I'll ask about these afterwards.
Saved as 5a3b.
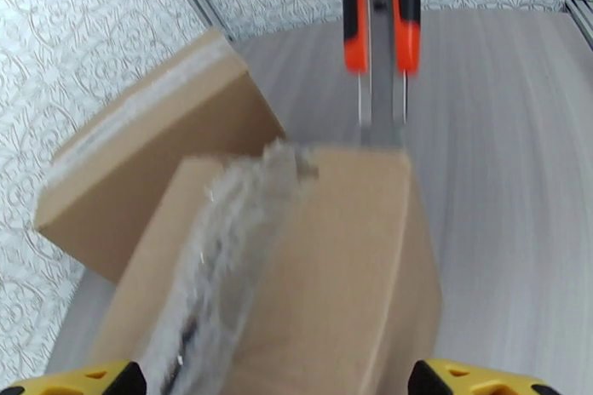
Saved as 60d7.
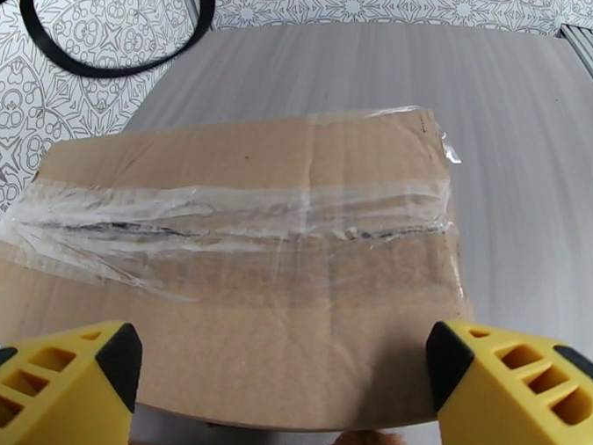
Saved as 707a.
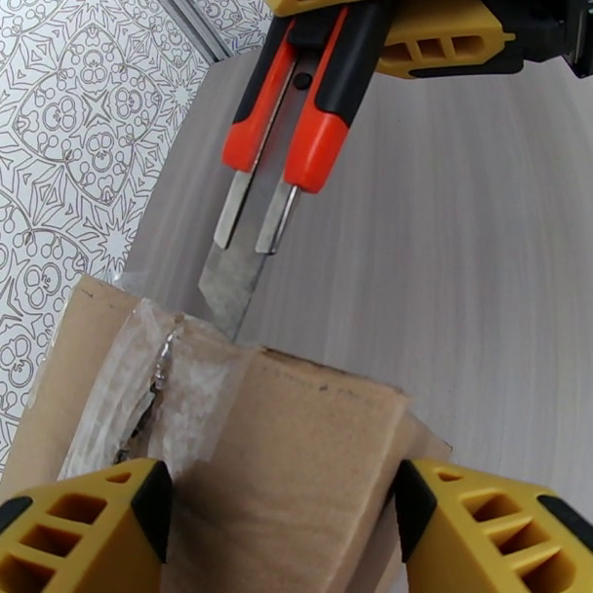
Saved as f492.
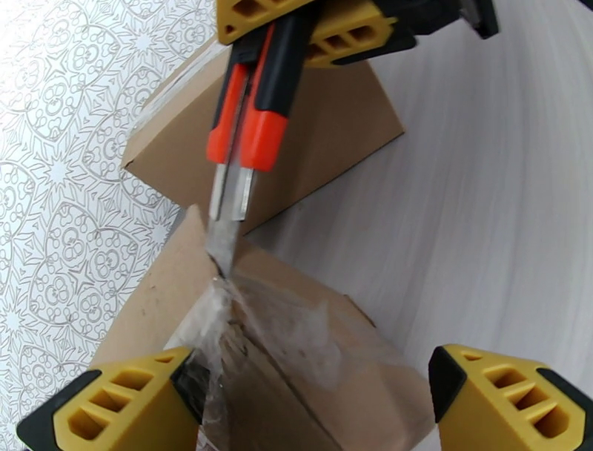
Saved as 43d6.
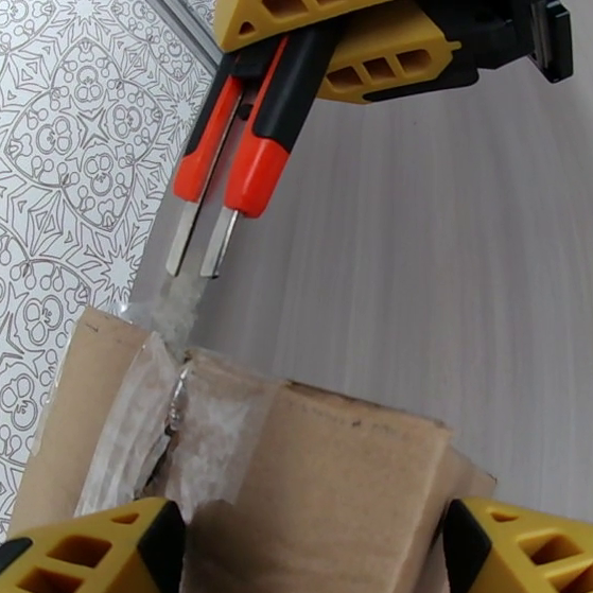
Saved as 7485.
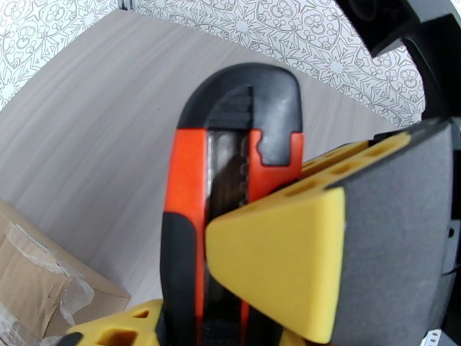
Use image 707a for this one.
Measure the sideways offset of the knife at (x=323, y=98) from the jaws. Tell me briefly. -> 9 mm right.
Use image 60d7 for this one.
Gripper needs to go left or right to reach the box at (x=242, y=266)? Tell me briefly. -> Left, that's it.
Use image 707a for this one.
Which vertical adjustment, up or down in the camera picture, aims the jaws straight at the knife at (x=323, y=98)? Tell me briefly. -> Direction: up.
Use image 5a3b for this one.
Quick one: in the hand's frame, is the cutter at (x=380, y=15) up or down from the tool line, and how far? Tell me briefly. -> That's 96 mm up, gripper frame.
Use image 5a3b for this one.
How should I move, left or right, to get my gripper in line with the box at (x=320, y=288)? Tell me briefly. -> Right, as far as I can tell.
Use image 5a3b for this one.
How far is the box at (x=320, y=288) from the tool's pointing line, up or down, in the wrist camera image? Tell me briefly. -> 5 mm up relative to the gripper axis.
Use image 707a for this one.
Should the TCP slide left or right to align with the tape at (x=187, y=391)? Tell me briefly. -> It's left for the tape at (x=187, y=391).
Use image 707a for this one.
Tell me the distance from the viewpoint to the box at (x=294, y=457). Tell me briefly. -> Roughly 84 mm.
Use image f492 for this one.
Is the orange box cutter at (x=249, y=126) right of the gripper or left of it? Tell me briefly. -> Easy: left.
